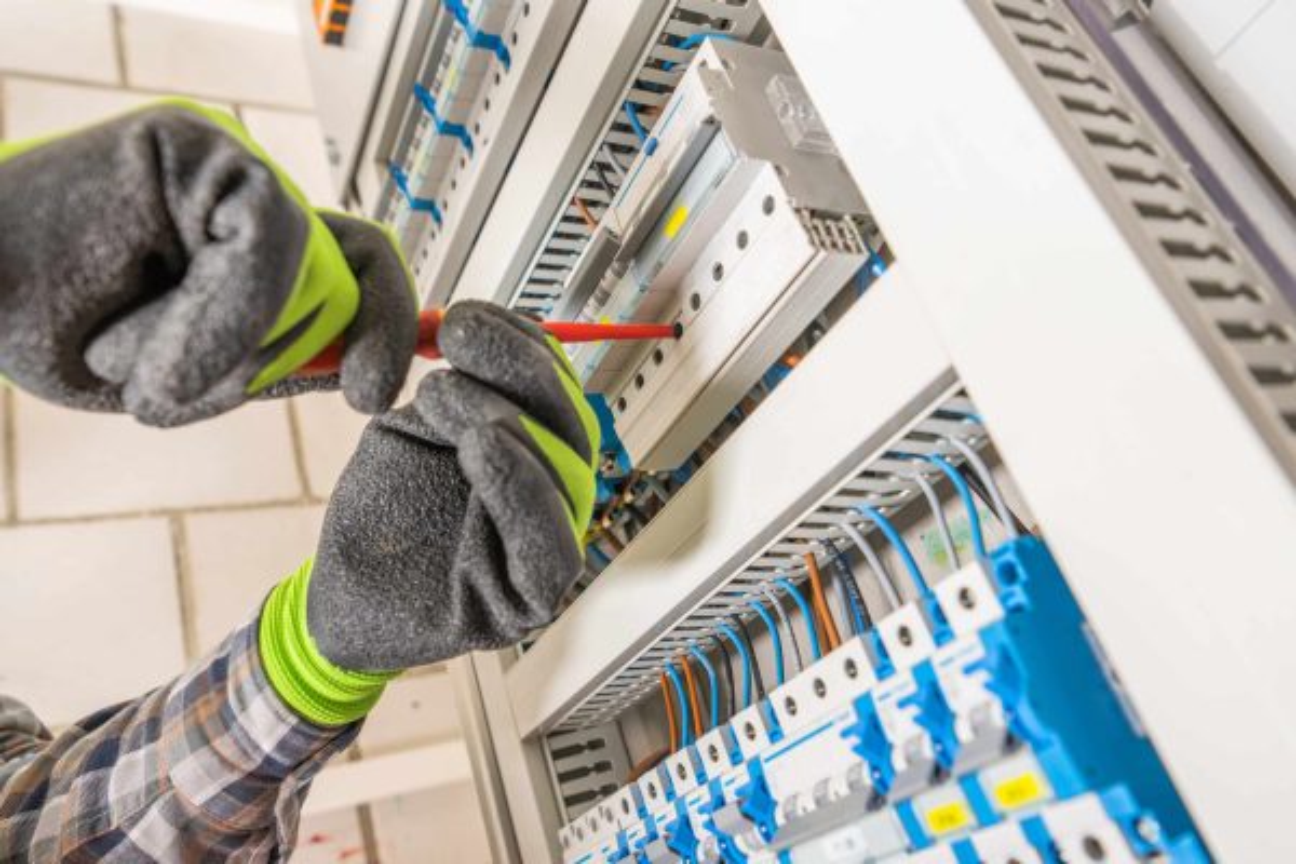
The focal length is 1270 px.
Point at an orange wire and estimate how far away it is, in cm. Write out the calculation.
Position in the image: (821, 603)
Edges: (806, 554), (834, 646)
Apparent span = √((834 - 806)² + (646 - 554)²) = 96 px
Physical span ≈ 3.9 cm
Distance = focal length × physical span / apparent span = 1270 × 3.9 / 96 = 51.6 cm
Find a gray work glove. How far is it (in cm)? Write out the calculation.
Position in the image: (443, 523)
Edges: (305, 713), (564, 355)
Apparent span = √((564 - 305)² + (713 - 355)²) = 442 px
Physical span ≈ 15.9 cm
Distance = focal length × physical span / apparent span = 1270 × 15.9 / 442 = 45.7 cm
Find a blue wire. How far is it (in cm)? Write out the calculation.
Position in the image: (966, 502)
Edges: (942, 456), (988, 554)
Apparent span = √((988 - 942)² + (554 - 456)²) = 108 px
Physical span ≈ 3.8 cm
Distance = focal length × physical span / apparent span = 1270 × 3.8 / 108 = 44.7 cm
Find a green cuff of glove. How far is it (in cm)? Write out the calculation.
Position in the image: (307, 662)
Edges: (268, 599), (351, 722)
Apparent span = √((351 - 268)² + (722 - 599)²) = 148 px
Physical span ≈ 6.2 cm
Distance = focal length × physical span / apparent span = 1270 × 6.2 / 148 = 53.2 cm
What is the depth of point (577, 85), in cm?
57.0
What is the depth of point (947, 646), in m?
0.41
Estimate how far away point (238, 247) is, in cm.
34.5
